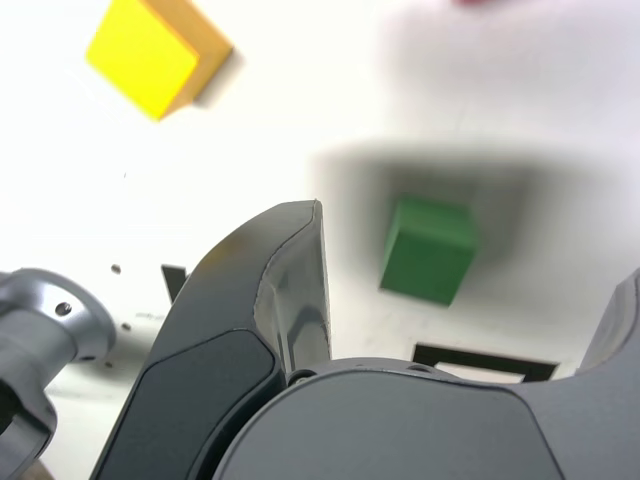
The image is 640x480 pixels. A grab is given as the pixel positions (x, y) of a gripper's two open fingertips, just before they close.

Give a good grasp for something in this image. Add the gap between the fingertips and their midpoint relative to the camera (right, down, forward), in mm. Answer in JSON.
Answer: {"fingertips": [[371, 269], [497, 220]], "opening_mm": 77, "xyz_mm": [65, 4, 224]}

